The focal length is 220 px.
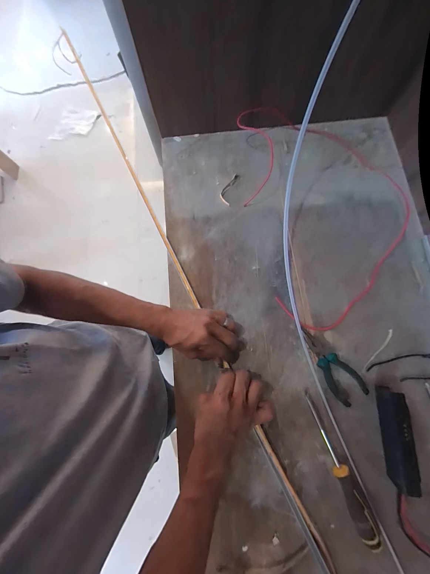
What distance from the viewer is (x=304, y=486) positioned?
0.363 metres

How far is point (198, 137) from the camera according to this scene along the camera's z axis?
51.5 centimetres

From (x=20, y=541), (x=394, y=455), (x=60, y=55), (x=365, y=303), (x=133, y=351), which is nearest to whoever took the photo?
(x=20, y=541)

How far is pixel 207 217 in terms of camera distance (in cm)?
47.2

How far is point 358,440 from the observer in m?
0.378

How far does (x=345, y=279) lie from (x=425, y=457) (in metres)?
0.329

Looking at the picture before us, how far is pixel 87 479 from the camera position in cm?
22.2

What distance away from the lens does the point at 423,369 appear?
398 mm

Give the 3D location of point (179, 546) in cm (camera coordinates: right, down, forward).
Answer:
(-4.3, 31.1, 26.0)

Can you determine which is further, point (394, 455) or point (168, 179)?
point (168, 179)

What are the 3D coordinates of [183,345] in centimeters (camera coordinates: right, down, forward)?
(-5.1, 9.5, 35.1)

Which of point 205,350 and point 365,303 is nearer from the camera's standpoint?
point 205,350

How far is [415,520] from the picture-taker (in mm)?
361

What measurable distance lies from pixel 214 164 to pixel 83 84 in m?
1.791

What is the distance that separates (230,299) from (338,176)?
1.237ft

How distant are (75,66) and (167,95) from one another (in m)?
1.824

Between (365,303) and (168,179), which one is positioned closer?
(365,303)

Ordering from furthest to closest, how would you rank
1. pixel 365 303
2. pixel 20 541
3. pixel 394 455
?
pixel 365 303
pixel 394 455
pixel 20 541

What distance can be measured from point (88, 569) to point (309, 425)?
335 mm

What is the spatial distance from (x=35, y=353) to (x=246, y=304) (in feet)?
1.067

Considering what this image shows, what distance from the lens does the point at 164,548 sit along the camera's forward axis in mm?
269

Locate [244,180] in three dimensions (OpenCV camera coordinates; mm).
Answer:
(67, -241, 495)

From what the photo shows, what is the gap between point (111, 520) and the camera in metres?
0.238
